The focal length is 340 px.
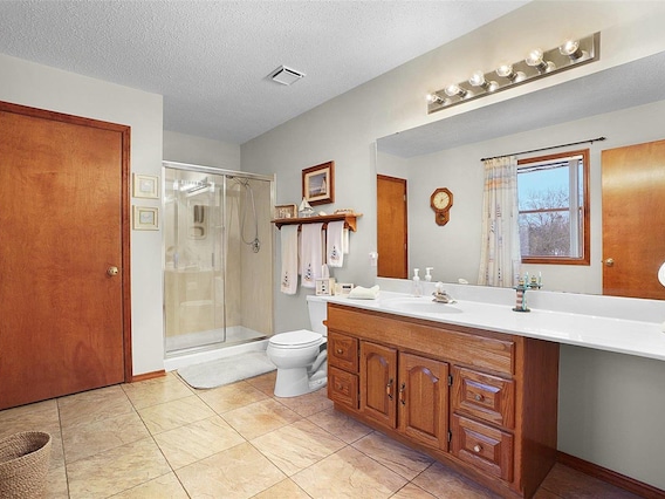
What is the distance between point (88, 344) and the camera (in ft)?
8.86

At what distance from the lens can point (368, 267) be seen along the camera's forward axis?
2.77 meters

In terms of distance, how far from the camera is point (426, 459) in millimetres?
1822

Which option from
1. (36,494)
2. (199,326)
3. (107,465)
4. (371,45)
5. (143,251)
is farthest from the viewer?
(199,326)

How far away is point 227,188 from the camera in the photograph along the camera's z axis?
3.87 m

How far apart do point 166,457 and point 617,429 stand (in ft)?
7.36

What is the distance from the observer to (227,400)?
100 inches

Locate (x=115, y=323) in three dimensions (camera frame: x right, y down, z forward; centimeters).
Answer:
(-178, 61, 282)

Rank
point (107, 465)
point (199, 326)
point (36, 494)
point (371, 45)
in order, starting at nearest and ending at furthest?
point (36, 494) → point (107, 465) → point (371, 45) → point (199, 326)

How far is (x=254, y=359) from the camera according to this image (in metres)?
3.46

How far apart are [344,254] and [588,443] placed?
6.30ft

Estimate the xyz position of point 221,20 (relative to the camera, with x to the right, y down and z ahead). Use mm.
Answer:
(-642, -1329, 1992)

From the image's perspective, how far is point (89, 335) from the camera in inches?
107

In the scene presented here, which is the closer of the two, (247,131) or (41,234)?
(41,234)

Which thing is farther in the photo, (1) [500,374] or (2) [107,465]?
(2) [107,465]

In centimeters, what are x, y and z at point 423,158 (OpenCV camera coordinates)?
(62, -62, 235)

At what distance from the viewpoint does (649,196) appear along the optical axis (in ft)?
5.01

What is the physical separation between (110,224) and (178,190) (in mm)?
994

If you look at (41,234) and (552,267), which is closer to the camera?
(552,267)

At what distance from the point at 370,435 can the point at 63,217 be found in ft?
8.82

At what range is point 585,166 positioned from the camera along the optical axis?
1.68 meters

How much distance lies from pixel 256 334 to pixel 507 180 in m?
3.10

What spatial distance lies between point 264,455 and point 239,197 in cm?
282
